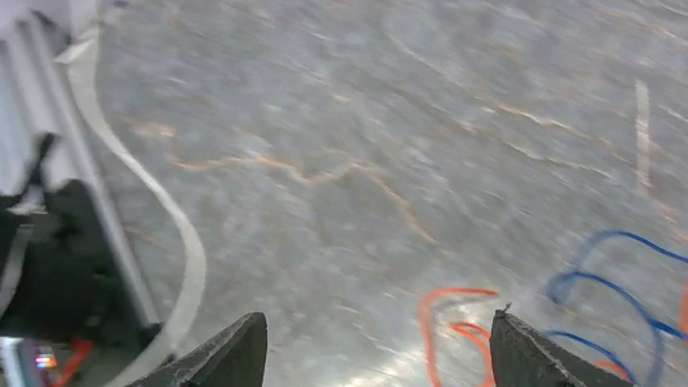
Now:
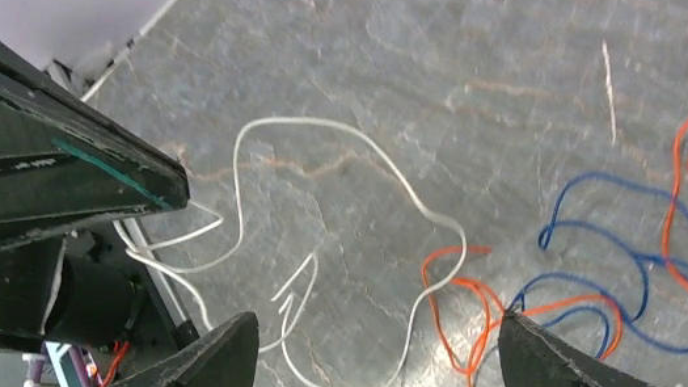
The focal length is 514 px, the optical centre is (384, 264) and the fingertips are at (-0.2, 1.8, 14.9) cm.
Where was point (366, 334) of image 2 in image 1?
[352, 366]
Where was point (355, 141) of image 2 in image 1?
[361, 150]
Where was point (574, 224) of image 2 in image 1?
[590, 278]
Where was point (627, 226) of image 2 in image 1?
[646, 287]
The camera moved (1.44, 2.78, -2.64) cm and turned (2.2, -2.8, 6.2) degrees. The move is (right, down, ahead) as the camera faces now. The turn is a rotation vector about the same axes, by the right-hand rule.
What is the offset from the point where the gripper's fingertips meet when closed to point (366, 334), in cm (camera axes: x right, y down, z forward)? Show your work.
Same point in image 1: (352, 366)
Lens distortion: small
Corrected for the turn = (352, 366) rotated by (-2.2, 2.8, -6.2) degrees = (389, 388)
Shift in y = 388 - 334 = 54 px
Pixels from centre = 388 - 264 = 124 px
Depth = (focal length × move down - pixels from centre × move ahead) / shift = (514 × 2.78 - 124 × (-2.64)) / 54 = (1428.92 - (-327.36)) / 54 = 1756.28 / 54 = 32.5 cm
Right of the camera = (x - centre x) × depth / focal length = (366 - 384) × 32.5 / 514 = -1.1 cm
Down from the camera = (y - centre y) × depth / focal length = (334 - 264) × 32.5 / 514 = 4.4 cm
Offset = (right, down, depth) - fingertips = (-1.1, 4.4, 32.5) - (-0.2, 1.8, 14.9) = (-0.9, 2.6, 17.6) cm
Between the fingers? no
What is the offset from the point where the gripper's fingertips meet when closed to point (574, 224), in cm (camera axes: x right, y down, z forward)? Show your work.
Same point in image 1: (590, 278)
Lens distortion: small
Corrected for the turn = (590, 278) rotated by (-2.2, 2.8, -6.2) degrees = (621, 274)
Shift in y = 274 - 224 = 50 px
Pixels from centre = 274 - 264 = 10 px
Depth = (focal length × move down - pixels from centre × move ahead) / shift = (514 × 2.78 - 10 × (-2.64)) / 50 = (1428.92 - (-26.4)) / 50 = 1455.32 / 50 = 29.1 cm
Right of the camera = (x - centre x) × depth / focal length = (574 - 384) × 29.1 / 514 = 10.8 cm
Down from the camera = (y - centre y) × depth / focal length = (224 - 264) × 29.1 / 514 = -2.3 cm
Offset = (right, down, depth) - fingertips = (10.8, -2.3, 29.1) - (-0.2, 1.8, 14.9) = (11.0, -4.1, 14.2) cm
Between the fingers? no
